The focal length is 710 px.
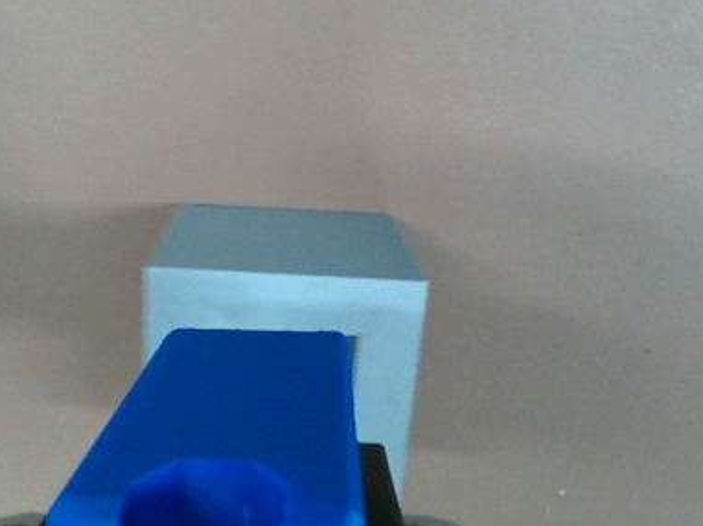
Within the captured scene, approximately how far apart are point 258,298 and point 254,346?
0.062 metres

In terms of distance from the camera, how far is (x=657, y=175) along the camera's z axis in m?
0.313

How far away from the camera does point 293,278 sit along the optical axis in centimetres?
22.6

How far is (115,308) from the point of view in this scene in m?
0.304

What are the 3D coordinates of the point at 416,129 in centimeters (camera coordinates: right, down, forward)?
(2.7, -5.5, 29.3)

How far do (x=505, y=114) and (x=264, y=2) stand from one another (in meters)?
0.109

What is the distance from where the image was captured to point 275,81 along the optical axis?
0.917 ft

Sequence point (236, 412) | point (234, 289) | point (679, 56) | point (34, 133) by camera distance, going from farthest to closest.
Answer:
1. point (679, 56)
2. point (34, 133)
3. point (234, 289)
4. point (236, 412)

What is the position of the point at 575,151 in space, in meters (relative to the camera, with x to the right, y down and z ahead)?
(0.094, -0.047, 0.305)

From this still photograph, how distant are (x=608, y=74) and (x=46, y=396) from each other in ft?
0.919

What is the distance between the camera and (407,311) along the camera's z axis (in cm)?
23.4

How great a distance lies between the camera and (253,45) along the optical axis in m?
0.274

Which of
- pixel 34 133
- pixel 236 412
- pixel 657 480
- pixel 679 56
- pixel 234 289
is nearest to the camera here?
pixel 236 412

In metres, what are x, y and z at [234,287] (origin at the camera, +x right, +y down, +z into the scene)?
(-0.037, 0.008, 0.225)

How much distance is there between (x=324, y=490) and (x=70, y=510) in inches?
1.45

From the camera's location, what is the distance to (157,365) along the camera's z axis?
0.152 meters

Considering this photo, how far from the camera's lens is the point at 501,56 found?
28.7 cm

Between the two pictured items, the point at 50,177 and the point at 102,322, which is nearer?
the point at 50,177

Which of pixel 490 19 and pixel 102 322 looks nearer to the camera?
pixel 490 19

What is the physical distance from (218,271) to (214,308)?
0.041ft

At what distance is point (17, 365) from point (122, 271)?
6.6cm

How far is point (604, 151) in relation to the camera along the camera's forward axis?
307 mm
